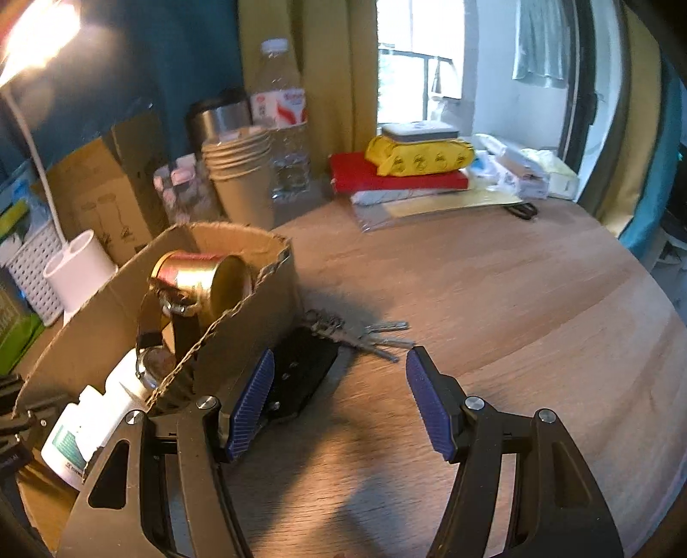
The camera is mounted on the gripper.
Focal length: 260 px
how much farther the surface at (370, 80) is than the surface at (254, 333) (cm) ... 15.0
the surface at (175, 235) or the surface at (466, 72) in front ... surface at (175, 235)
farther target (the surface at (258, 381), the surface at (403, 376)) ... surface at (403, 376)
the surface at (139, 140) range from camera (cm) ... 20.8
